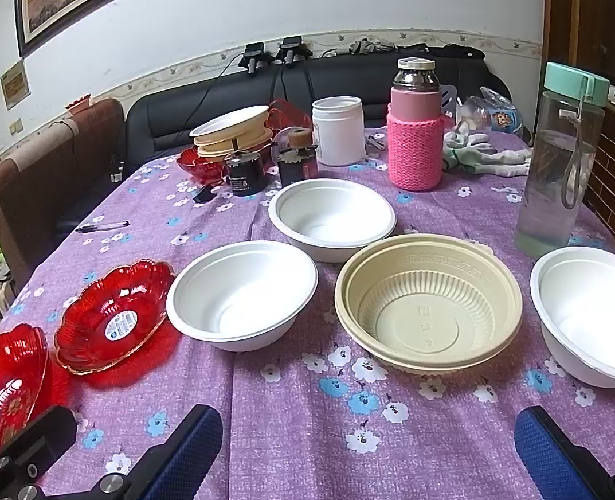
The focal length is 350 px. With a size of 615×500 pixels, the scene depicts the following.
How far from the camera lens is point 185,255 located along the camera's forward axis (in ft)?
1.397

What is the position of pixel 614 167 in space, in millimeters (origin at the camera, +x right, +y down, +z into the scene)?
(924, -310, 768)

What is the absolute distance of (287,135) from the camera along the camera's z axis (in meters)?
0.531

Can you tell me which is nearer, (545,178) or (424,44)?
(545,178)

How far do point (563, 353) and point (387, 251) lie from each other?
16.9cm

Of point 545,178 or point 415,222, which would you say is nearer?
point 545,178

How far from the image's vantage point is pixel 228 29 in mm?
1512

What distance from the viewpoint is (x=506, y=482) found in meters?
0.156

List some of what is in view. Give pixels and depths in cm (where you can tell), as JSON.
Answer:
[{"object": "white jar", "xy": [337, 131], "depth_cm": 54.4}, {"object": "white bowl", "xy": [243, 295], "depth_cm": 33.7}, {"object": "beige bowl", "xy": [429, 303], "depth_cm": 29.3}, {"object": "pink-sleeved flask", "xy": [415, 140], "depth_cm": 42.7}, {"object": "stickered plate", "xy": [114, 315], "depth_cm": 35.7}, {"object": "clear water bottle", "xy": [558, 174]}]

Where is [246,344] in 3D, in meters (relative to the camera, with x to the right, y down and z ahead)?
(-0.047, 0.069, 0.254)

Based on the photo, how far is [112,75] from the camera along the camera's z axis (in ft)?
5.419

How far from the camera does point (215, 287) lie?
33.1cm

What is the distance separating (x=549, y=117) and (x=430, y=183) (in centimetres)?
21.6

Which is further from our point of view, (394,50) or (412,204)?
(394,50)

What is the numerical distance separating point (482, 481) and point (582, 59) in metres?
1.531

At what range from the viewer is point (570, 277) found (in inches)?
9.89

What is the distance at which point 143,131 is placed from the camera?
1563 mm

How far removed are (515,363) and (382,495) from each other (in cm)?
14.7
